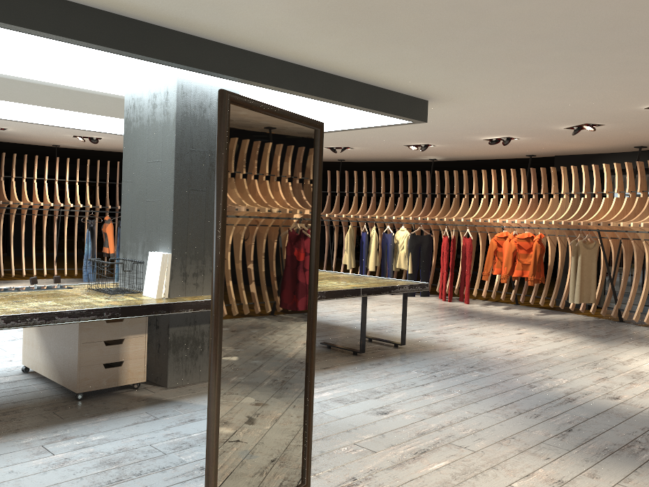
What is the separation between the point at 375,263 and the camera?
12.5 metres

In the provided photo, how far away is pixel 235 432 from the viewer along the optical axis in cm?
248

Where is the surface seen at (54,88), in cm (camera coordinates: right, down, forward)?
(-296, -169, 672)

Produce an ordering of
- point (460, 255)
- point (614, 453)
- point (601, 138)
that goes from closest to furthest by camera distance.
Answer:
point (614, 453), point (601, 138), point (460, 255)

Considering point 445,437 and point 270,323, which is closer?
point 270,323

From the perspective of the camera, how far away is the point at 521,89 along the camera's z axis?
19.9 feet

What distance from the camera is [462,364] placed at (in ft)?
20.9

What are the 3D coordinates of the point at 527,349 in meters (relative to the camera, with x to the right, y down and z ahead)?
(2.37, 1.24, 7.26)

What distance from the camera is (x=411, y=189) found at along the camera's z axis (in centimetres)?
1293

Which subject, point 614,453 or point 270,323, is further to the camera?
point 614,453

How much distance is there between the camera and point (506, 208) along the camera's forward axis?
11760mm

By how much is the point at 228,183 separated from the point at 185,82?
300 centimetres

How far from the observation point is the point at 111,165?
1934 centimetres

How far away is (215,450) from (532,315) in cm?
875

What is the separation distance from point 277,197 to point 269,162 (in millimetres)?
161

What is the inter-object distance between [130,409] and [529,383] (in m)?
3.50

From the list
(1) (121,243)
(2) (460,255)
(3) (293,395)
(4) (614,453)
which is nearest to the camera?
(3) (293,395)

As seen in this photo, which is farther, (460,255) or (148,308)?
(460,255)

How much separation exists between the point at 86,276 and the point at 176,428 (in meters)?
9.12

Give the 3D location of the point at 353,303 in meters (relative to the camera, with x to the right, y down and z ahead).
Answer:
(0.50, 1.04, 10.80)

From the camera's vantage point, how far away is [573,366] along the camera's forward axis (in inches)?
255

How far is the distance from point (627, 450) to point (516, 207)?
26.2 ft

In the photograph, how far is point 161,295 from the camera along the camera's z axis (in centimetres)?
500
